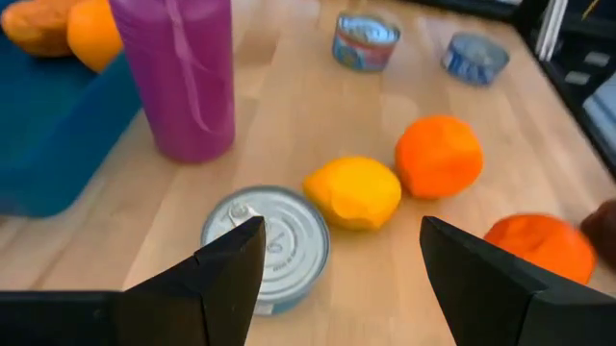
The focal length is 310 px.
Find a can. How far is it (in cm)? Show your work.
Location: (295, 226)
Endpoints: (233, 193), (309, 292)
Span in pixels = √((309 - 233)² + (292 - 193)²) = 125 px
Real span ≈ 8.9 cm
Distance from the camera = focal length × real span / span in pixels = 310 × 8.9 / 125 = 22.1 cm
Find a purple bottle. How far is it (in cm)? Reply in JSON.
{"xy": [174, 30], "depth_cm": 17.9}
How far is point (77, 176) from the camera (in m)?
0.230
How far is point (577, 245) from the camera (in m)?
0.218
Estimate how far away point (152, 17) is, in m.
0.177
